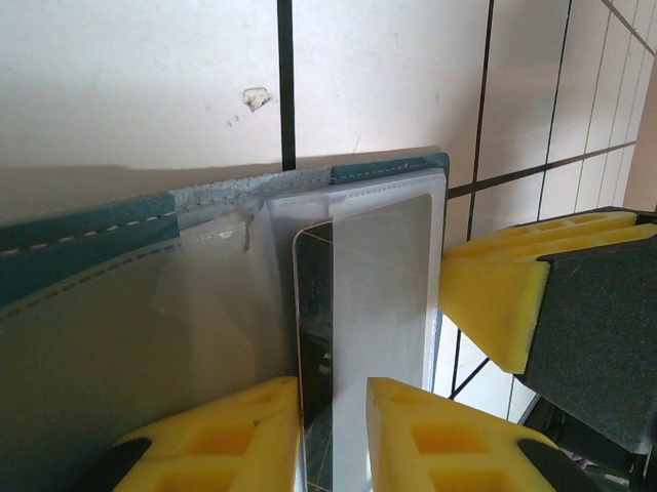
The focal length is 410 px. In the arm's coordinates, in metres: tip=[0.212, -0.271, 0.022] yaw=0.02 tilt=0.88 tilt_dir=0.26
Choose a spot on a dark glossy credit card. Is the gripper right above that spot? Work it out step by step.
Dark glossy credit card: at (354, 308)
Spot straight below the gripper: (324, 391)
Error right in the image ≈ 0.011 m
Error up in the image ≈ 0.018 m
Image right, in the arm's axes = (cos(yaw), sin(yaw)) = (cos(0.02), sin(0.02)) = (1.000, 0.020)
Image up, in the arm's axes = (-sin(yaw), cos(yaw)) = (-0.020, 1.000)
Move = error right · image right + error up · image up = 0.011 · (1.000, 0.020) + 0.018 · (-0.020, 1.000) = (0.011, 0.018) m
Target = tip + move = (0.212, -0.271) + (0.011, 0.018) = (0.223, -0.253) m
Length of the move = √(0.011² + 0.018²) = 0.021 m
Lined up (within 0.02 m)? 0.021 ≥ 0.02, so no
